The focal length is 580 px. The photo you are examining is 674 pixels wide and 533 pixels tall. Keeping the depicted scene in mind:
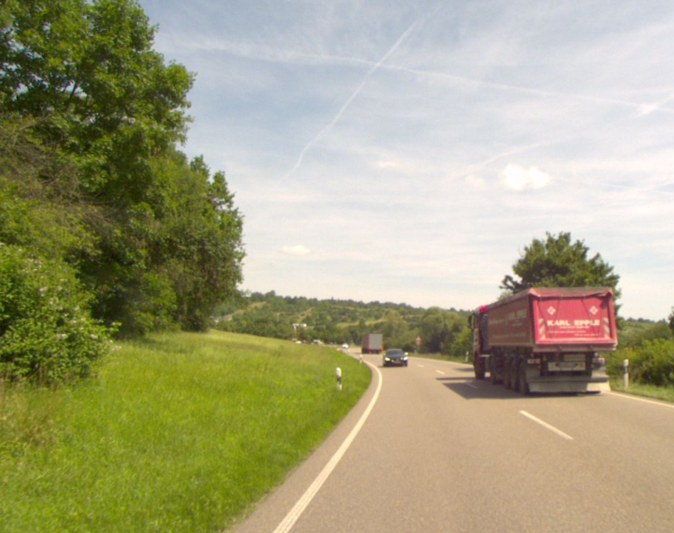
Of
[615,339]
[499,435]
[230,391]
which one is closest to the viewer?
[499,435]

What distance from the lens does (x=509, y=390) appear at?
19.2 m

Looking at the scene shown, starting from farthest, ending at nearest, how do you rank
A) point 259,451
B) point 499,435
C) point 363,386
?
point 363,386, point 499,435, point 259,451

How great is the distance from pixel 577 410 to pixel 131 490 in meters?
10.6

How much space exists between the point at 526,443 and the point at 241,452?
4607 millimetres

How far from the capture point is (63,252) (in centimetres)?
1320

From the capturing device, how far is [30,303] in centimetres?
1078

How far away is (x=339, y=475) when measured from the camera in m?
7.38

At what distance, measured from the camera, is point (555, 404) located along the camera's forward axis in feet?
48.0

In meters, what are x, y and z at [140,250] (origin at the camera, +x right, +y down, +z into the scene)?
(-9.01, -0.59, 30.06)

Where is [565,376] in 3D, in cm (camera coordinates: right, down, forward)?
(615, 287, 1433)

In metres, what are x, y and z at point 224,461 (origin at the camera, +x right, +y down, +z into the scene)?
(-1.50, 2.74, 8.10)

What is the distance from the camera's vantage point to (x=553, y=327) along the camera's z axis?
13.7m

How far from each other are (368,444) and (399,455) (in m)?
1.24

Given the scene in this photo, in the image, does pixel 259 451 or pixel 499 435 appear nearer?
pixel 259 451

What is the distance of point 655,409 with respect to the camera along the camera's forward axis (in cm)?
1272

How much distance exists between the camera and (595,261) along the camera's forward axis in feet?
112

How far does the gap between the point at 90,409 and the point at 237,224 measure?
164ft

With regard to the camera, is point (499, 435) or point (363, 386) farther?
point (363, 386)

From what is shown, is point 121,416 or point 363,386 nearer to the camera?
point 121,416

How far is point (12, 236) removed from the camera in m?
12.1

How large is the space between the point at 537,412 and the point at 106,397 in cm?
939

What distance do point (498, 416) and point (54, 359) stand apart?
8.98 m
